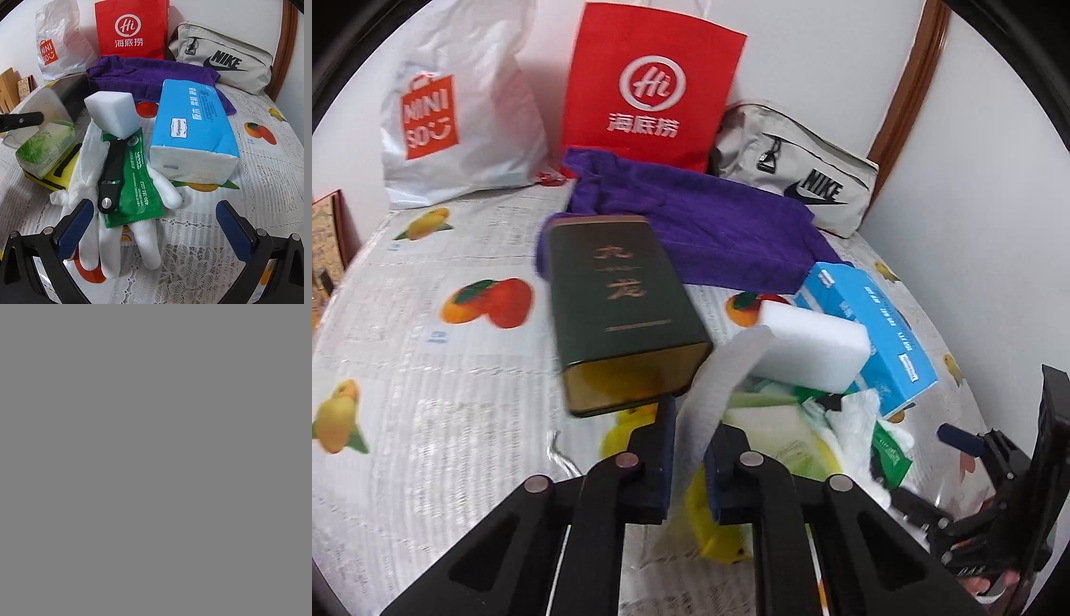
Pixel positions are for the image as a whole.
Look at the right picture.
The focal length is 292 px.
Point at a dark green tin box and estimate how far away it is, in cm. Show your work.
Location: (622, 304)
Edges: (552, 321), (690, 298)
Span in the image = sqrt((690 - 552)**2 + (321 - 298)**2) = 140 px
Actual span ~ 7.4 cm
Depth = focal length * actual span / span in the image = 292 * 7.4 / 140 = 15.4 cm
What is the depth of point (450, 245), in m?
0.217
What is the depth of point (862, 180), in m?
0.446
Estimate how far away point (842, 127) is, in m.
0.495
